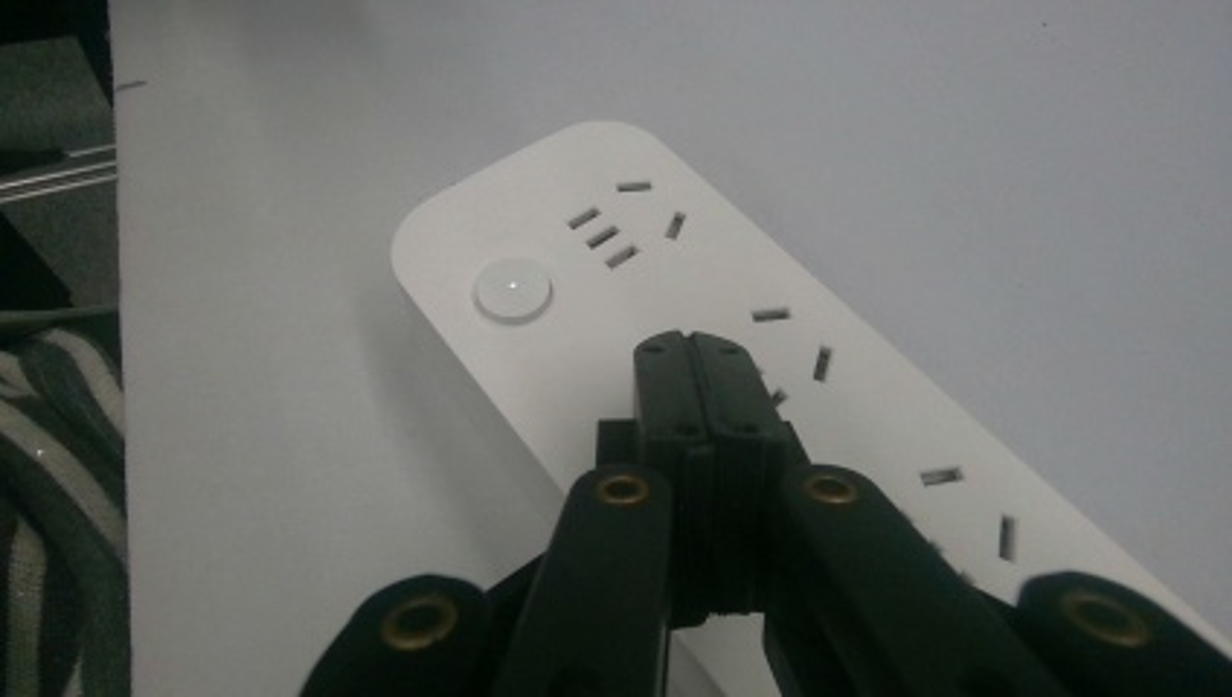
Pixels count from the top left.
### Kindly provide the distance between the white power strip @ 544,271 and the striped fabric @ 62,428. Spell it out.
nineteen centimetres

